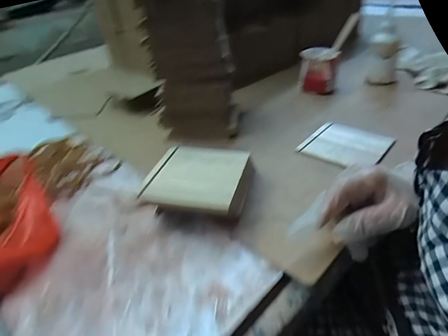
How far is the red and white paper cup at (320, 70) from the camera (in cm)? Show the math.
Edges: (320, 47), (320, 94)
Actual span ≈ 10.0 cm
Span in the image = 94 − 47 = 47 px
Focal length ≈ 300 px
Depth = focal length × actual span / span in the image = 300 × 10.0 / 47 = 63.8 cm
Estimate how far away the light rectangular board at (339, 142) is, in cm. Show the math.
Edges: (296, 150), (395, 139)
Actual span ≈ 15.1 cm
Span in the image = √((395 − 296)² + (150 − 139)²) = 100 px
Depth = focal length × actual span / span in the image = 300 × 15.1 / 100 = 45.3 cm
